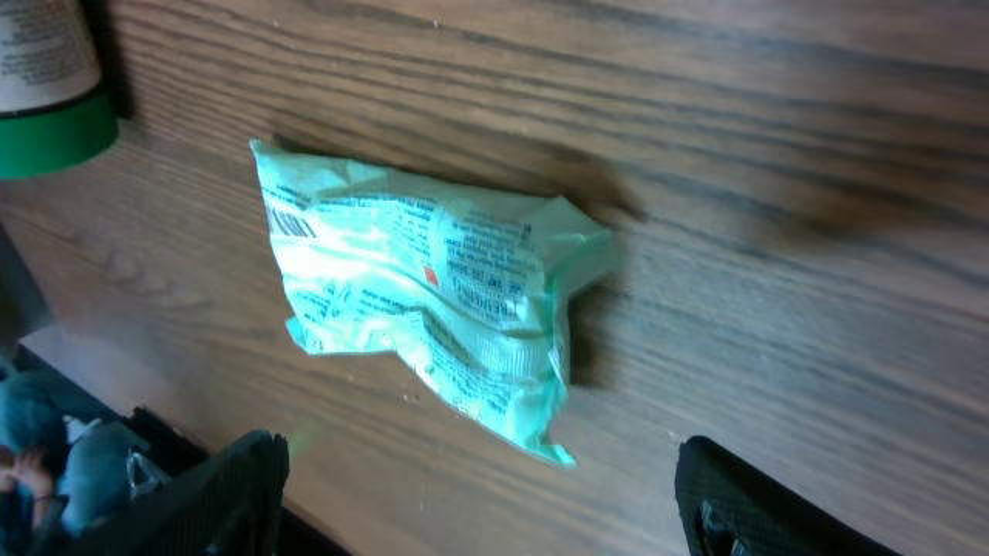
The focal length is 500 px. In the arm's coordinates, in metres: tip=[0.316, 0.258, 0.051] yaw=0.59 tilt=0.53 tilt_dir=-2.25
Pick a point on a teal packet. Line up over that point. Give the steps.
Teal packet: pixel (435, 269)
Going straight down, the gripper lands at: (573, 334)
Gap right in the picture: about -0.038 m
Gap up in the picture: about 0.010 m
Picture right, in the arm's axes = (cos(yaw), sin(yaw)) = (cos(0.59), sin(0.59)) = (0.831, 0.556)
Picture up, in the arm's axes = (-sin(yaw), cos(yaw)) = (-0.556, 0.831)
Move = gap right * picture right + gap up * picture up = -0.038 * (0.831, 0.556) + 0.010 * (-0.556, 0.831) = (-0.037, -0.013) m
Goal = tip + move = (0.316, 0.258) + (-0.037, -0.013) = (0.279, 0.245) m
Distance to move = sqrt((-0.037)^2 + (-0.013)^2) = 0.039 m
Lined up before the move (within 0.02 m)? 0.039 >= 0.02, so no
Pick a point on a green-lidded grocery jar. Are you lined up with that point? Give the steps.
Green-lidded grocery jar: pixel (56, 110)
Going straight down, the gripper lands at: (573, 334)
Gap right in the picture: about -0.195 m
Gap up in the picture: about 0.032 m
Picture right, in the arm's axes = (cos(yaw), sin(yaw)) = (cos(0.59), sin(0.59)) = (0.831, 0.556)
Picture up, in the arm's axes = (-sin(yaw), cos(yaw)) = (-0.556, 0.831)
Move = gap right * picture right + gap up * picture up = -0.195 * (0.831, 0.556) + 0.032 * (-0.556, 0.831) = (-0.180, -0.082) m
Goal = tip + move = (0.316, 0.258) + (-0.180, -0.082) = (0.136, 0.176) m
Distance to move = sqrt((-0.180)^2 + (-0.082)^2) = 0.198 m
Lined up (within 0.02 m)? 0.198 >= 0.02, so no
